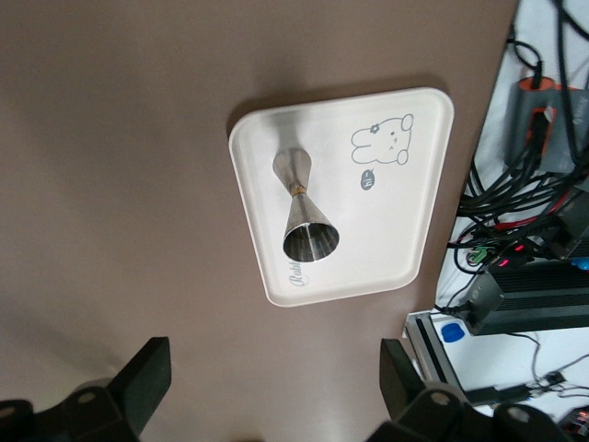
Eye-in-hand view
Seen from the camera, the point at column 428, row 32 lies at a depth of 0.302 m.
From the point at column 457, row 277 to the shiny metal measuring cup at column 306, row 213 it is 0.378 m.
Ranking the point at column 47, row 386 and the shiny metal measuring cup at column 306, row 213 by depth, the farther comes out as the point at column 47, row 386.
